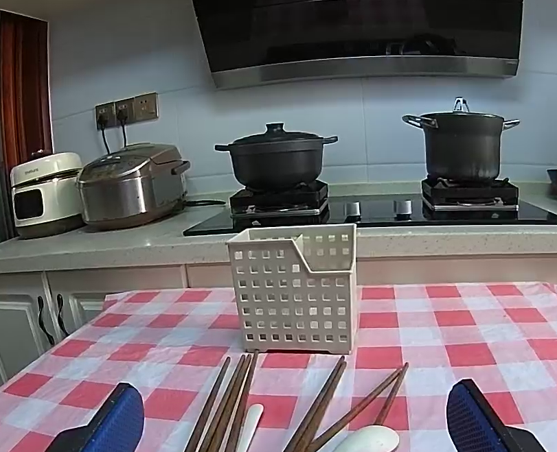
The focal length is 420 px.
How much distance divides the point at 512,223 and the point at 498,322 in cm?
29.1

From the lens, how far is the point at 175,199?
1197 mm

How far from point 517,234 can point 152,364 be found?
24.75 inches

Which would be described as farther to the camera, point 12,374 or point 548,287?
point 12,374

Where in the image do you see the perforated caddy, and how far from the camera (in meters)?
(293,290), 0.497 meters

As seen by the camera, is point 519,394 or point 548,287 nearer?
point 519,394

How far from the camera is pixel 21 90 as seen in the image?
141.3cm

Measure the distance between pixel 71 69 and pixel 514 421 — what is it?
67.02 inches

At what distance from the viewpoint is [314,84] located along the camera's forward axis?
1.277 m

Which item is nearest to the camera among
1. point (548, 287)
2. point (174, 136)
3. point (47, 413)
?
point (47, 413)

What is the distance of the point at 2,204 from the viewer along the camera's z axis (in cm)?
147.2

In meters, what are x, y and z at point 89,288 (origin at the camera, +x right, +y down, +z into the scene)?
(-0.428, 0.132, 0.886)

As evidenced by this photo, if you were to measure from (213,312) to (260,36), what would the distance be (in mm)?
814

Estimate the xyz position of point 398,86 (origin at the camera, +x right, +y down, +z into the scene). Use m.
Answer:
(0.363, -0.439, 1.225)

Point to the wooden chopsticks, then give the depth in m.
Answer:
(218,427), 0.367 m

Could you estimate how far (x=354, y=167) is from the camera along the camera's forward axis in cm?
130.1

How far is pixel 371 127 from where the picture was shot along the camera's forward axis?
1.268 m

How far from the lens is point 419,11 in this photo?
1004 mm

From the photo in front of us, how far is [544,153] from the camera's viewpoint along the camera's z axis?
1.163 metres
